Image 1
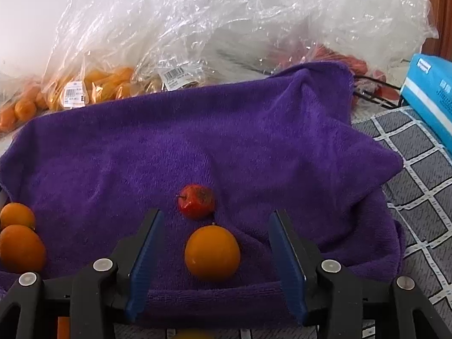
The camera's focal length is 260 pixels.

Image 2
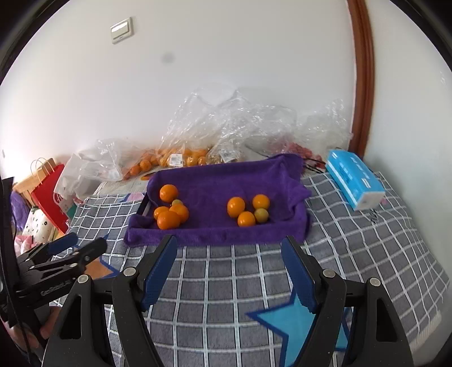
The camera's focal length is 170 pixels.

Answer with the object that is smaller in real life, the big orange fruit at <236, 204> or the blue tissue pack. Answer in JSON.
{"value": "big orange fruit"}
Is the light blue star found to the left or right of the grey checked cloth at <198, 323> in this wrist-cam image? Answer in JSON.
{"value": "right"}
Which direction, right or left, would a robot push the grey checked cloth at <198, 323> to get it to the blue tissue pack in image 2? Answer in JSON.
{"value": "right"}
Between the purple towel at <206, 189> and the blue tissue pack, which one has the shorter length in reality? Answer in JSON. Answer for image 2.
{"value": "blue tissue pack"}
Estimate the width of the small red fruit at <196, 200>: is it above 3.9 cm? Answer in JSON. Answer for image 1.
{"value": false}
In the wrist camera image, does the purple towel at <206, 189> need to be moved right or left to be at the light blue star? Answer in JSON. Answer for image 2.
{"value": "right"}
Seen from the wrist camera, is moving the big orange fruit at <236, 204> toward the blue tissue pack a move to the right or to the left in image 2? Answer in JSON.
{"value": "right"}
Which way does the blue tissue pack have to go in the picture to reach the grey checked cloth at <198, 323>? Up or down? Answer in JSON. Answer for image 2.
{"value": "down"}
